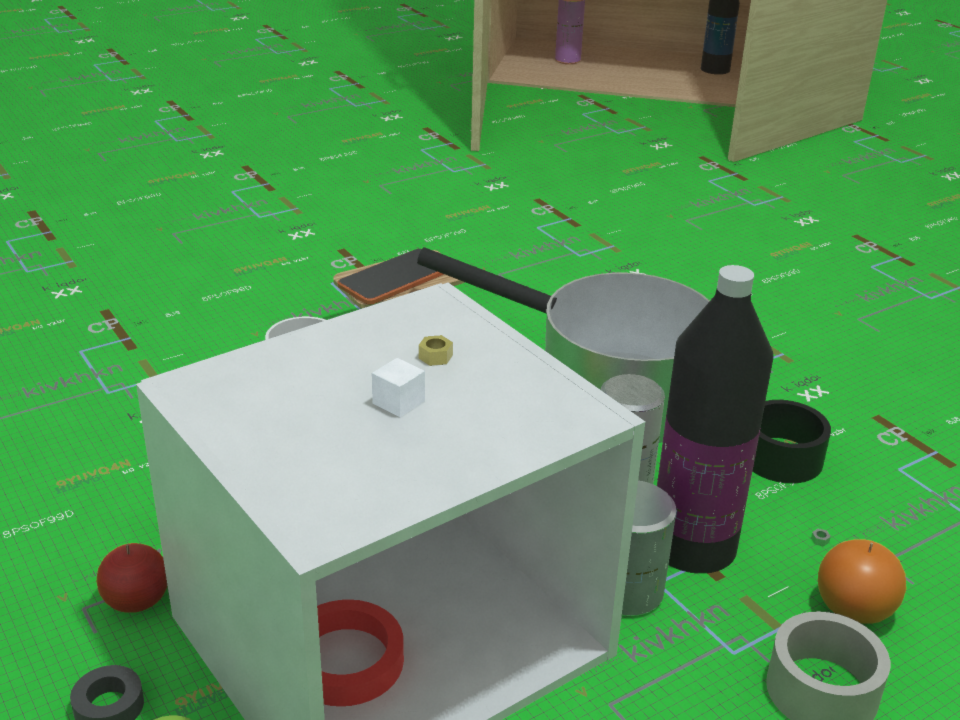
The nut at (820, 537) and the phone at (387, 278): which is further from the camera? The phone
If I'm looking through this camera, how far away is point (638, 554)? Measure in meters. Roughly 1.068 m
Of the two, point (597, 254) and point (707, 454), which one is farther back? Point (597, 254)
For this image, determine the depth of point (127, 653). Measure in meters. Roughly 1.059 m
